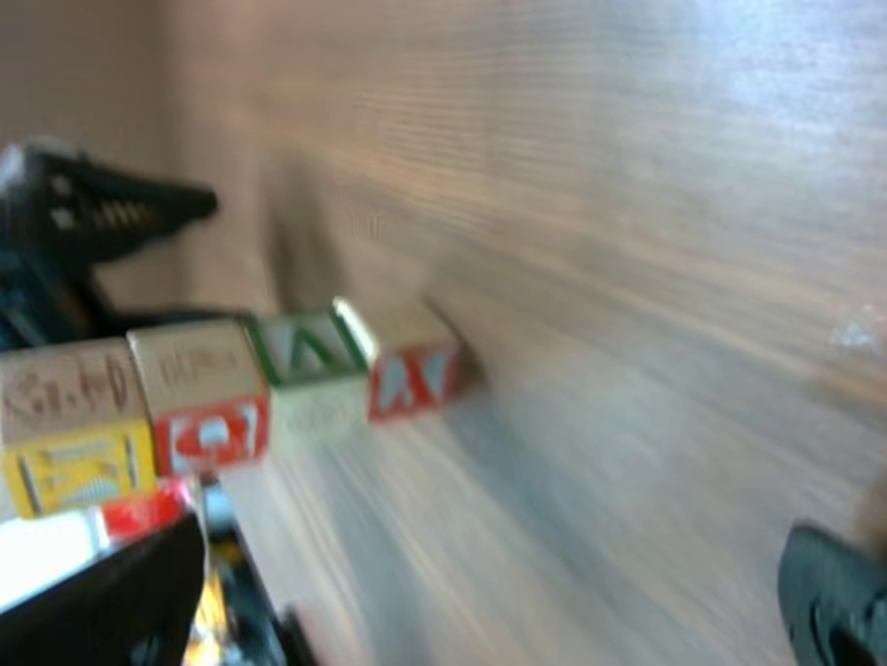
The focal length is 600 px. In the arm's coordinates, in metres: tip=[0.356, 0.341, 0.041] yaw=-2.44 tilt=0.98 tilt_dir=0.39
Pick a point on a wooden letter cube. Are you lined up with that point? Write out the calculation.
Wooden letter cube: pixel (69, 404)
Spot straight below the gripper: (694, 477)
Offset right in the image ~ -0.095 m
Offset up in the image ~ 0.010 m
Image right, in the arm's axes = (cos(yaw), sin(yaw)) = (cos(-2.44), sin(-2.44)) = (-0.764, -0.645)
Image up, in the arm's axes = (-sin(yaw), cos(yaw)) = (0.645, -0.764)
Move = offset right * image right + offset up * image up = -0.095 * (-0.764, -0.645) + 0.010 * (0.645, -0.764) = (0.079, 0.054) m
Target = tip + move = (0.356, 0.341) + (0.079, 0.054) = (0.435, 0.395) m
Distance to move = sqrt(0.079**2 + 0.054**2) = 0.096 m
Lined up (within 0.02 m)? 0.096 >= 0.02, so no
